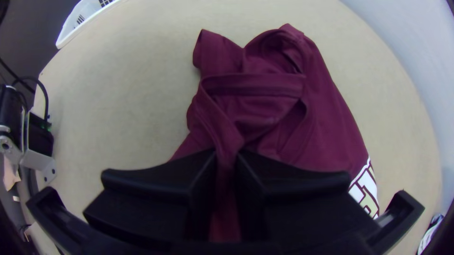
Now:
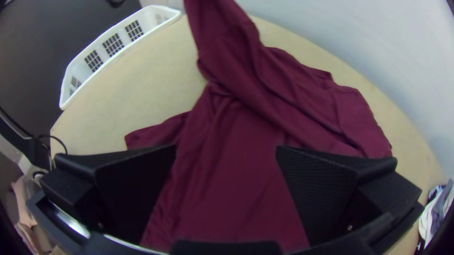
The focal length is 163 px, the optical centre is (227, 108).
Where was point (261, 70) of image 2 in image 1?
moved
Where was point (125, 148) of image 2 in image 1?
[141, 107]
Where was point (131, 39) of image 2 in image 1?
out of view
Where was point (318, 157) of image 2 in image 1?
on the gripper
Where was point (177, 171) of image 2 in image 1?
hidden
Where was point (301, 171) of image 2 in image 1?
on the gripper
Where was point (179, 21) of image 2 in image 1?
out of view
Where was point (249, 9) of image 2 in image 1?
out of view
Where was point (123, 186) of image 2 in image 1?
on the gripper
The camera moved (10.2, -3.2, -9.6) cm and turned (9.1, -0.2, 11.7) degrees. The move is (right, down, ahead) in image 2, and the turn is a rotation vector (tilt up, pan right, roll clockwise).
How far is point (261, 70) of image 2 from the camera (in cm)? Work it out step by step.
Match in image 1: it moved, so can't triangulate
Depth ≈ 26.2 cm
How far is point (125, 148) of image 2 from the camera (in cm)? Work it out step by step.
Match in image 1: (141, 107)
Lens distortion: too large to triangulate
Depth ≈ 24.9 cm
